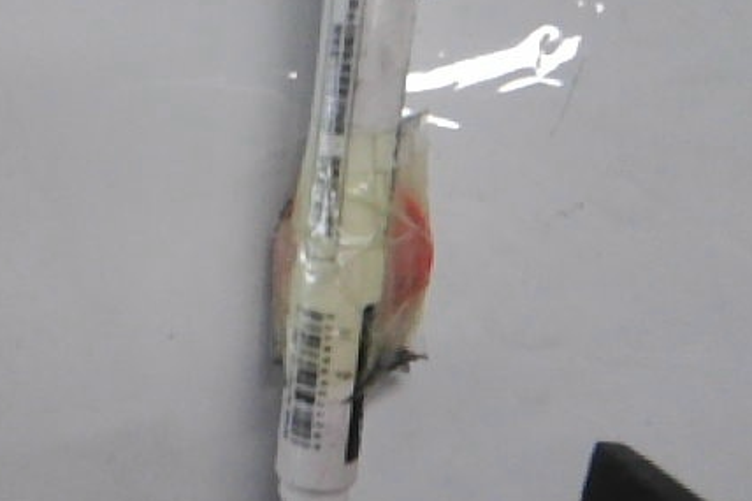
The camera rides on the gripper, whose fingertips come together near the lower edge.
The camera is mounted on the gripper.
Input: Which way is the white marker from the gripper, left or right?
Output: right
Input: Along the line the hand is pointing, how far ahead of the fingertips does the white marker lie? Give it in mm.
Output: about 38mm
